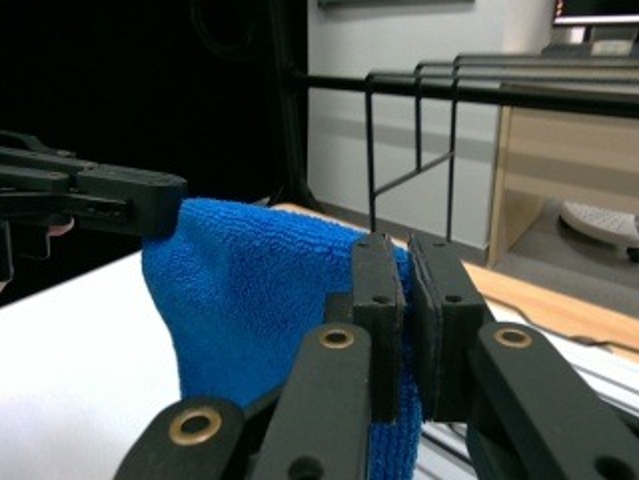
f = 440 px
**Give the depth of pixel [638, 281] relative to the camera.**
1.44 m

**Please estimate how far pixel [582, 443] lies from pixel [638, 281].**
1.79 m

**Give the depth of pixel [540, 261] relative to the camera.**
1.62 m

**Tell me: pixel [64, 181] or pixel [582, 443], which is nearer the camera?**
pixel [582, 443]

